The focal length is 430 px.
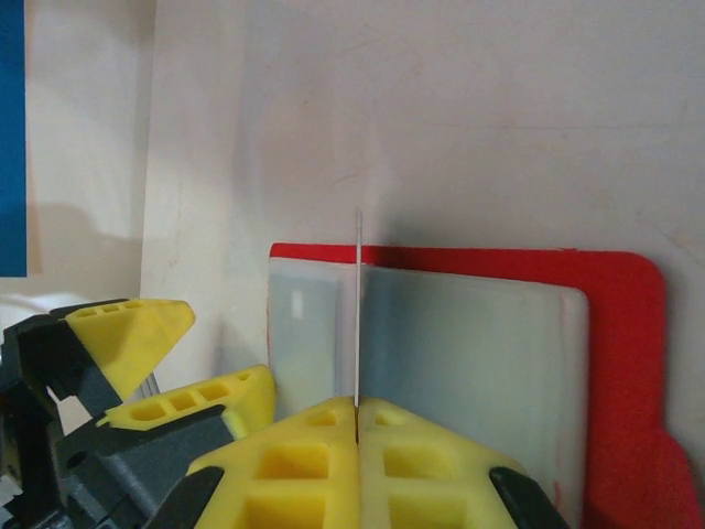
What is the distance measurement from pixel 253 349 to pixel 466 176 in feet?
0.520

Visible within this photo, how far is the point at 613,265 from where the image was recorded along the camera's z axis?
7.8 centimetres

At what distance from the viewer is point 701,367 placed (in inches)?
2.68

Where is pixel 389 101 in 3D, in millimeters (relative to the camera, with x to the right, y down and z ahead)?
(12, -51, 136)

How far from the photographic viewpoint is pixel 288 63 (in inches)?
7.84

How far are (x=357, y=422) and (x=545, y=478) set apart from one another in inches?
1.59

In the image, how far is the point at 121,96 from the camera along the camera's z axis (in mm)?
547

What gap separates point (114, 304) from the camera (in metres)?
0.244

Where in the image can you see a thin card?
(358, 308)

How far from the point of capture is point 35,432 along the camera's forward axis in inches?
6.87

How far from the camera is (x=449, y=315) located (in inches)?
4.29

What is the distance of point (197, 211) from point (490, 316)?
0.914ft

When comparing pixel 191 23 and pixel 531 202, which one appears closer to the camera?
pixel 531 202

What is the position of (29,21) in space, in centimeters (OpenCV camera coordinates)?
(-35.9, -27.1, 48.0)

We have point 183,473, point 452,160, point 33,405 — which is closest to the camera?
point 452,160

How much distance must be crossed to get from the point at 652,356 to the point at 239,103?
24.3 cm

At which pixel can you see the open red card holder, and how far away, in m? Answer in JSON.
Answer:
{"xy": [629, 331], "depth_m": 0.076}

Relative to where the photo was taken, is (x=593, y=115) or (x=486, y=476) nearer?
(x=486, y=476)

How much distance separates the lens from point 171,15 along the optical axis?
0.428 m
